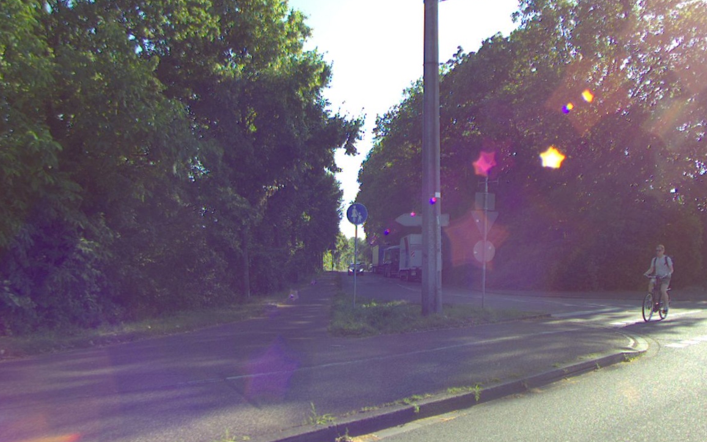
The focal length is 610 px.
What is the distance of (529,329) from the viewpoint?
11.9m

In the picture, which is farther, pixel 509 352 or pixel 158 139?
pixel 158 139

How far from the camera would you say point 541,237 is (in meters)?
33.9

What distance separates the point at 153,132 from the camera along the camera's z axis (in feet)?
34.1

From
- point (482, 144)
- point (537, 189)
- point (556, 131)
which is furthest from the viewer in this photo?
point (482, 144)

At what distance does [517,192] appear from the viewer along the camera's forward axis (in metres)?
37.2

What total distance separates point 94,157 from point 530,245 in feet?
87.6

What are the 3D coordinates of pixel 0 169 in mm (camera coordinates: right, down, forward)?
(-4891, -690, 8287)

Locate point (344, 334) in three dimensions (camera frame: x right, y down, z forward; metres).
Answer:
(-0.17, 2.07, 11.34)

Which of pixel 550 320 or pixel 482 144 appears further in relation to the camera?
pixel 482 144

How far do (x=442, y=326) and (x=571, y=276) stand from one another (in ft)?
69.2

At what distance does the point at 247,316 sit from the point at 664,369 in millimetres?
9286

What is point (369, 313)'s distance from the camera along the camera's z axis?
580 inches

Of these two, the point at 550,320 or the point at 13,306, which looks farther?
the point at 550,320

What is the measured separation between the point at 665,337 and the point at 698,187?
1022 inches

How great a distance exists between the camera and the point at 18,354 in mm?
8163

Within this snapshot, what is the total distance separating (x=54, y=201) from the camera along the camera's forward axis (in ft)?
37.8

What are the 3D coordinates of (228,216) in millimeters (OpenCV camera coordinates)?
(-3151, -103, 15184)

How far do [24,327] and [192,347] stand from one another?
3.37 m

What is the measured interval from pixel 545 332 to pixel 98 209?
29.3 ft

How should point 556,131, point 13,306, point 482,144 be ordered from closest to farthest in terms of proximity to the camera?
point 13,306 < point 556,131 < point 482,144

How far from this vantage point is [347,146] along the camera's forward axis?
796 inches

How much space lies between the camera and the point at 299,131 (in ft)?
61.5
